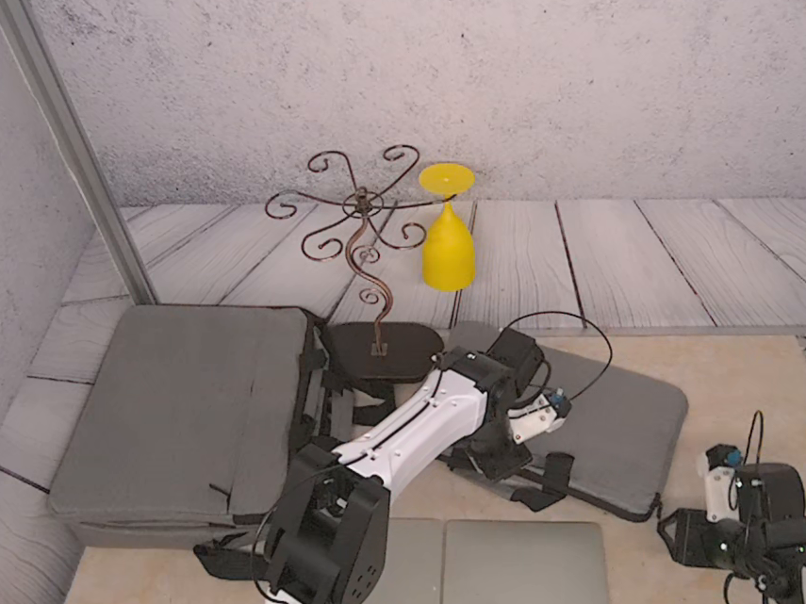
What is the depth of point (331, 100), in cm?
96.2
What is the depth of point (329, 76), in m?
0.942
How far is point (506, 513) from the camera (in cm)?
100.5
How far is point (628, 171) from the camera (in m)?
1.044
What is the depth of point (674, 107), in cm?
97.4
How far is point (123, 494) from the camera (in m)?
0.920
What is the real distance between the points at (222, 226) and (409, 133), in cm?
33.5
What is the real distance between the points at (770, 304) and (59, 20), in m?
1.138
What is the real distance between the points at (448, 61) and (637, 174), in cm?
32.2
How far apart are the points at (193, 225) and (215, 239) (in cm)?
3.8
